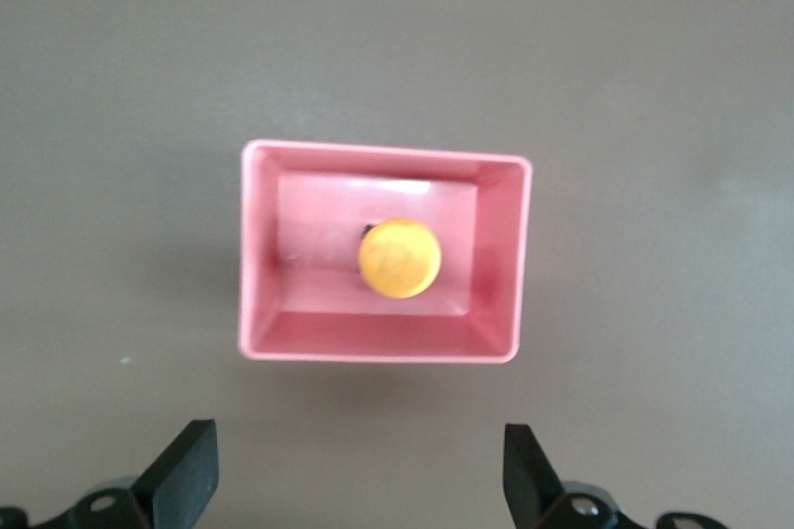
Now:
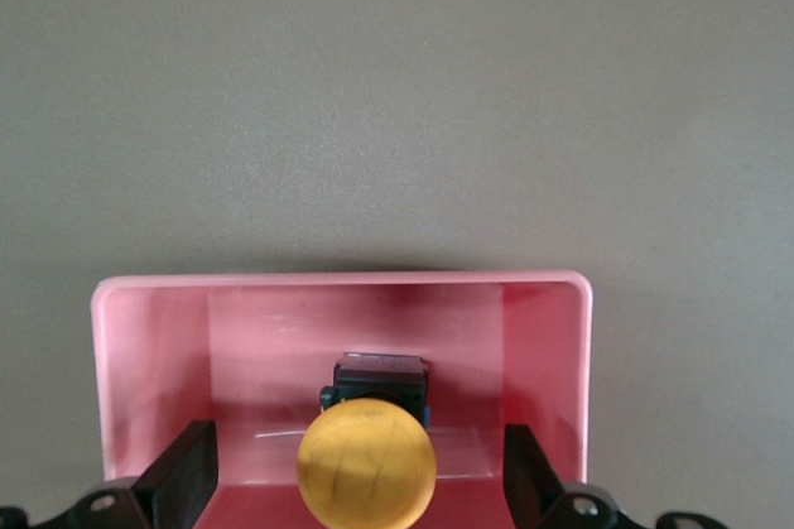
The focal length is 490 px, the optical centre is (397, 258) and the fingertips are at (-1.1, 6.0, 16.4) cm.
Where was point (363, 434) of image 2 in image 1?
[400, 234]
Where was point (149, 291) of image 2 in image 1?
[270, 152]
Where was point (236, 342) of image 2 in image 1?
[298, 211]
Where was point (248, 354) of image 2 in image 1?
[305, 220]
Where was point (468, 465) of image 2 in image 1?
[447, 306]
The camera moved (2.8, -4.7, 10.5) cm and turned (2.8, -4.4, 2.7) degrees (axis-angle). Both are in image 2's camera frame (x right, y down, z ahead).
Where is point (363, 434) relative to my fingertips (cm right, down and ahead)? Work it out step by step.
Match in image 1: (400, 234)
Lens distortion: small
Without the rotation = (400, 234) rotated by (-2.8, 4.4, -2.7) degrees = (437, 257)
Disparity in y = 257 - 434 = -177 px
Pixels from centre = 257 - 258 = -1 px
Depth = (focal length * move down - pixels from centre * move ahead) / disparity = (490 * (-4.7) - (-1) * 10.5) / (-177) = (-2303 - (-10.5)) / (-177) = -2292.5 / (-177) = 13.0 cm
Right of the camera = (x - centre x) * depth / focal length = (363 - 397) * 13.0 / 490 = -0.9 cm
Down from the camera = (y - centre y) * depth / focal length = (434 - 258) * 13.0 / 490 = 4.7 cm
Offset = (right, down, depth) - fingertips = (-0.9, 4.7, 13.0) - (-1.1, 6.0, 16.4) = (0.2, -1.3, -3.4) cm
Would the fingertips close on that exact spot? maybe
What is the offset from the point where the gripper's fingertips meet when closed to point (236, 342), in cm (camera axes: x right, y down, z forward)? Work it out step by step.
Match in image 1: (298, 211)
Lens distortion: small
Without the rotation = (298, 211) rotated by (-2.8, 4.4, -2.7) degrees = (335, 239)
Disparity in y = 239 - 342 = -103 px
Pixels from centre = 239 - 258 = -19 px
Depth = (focal length * move down - pixels from centre * move ahead) / disparity = (490 * (-4.7) - (-19) * 10.5) / (-103) = (-2303 - (-199.5)) / (-103) = -2103.5 / (-103) = 20.4 cm
Right of the camera = (x - centre x) * depth / focal length = (236 - 397) * 20.4 / 490 = -6.7 cm
Down from the camera = (y - centre y) * depth / focal length = (342 - 258) * 20.4 / 490 = 3.5 cm
Offset = (right, down, depth) - fingertips = (-6.7, 3.5, 20.4) - (-1.1, 6.0, 16.4) = (-5.6, -2.5, 4.0) cm
Would the fingertips close on that exact spot? no
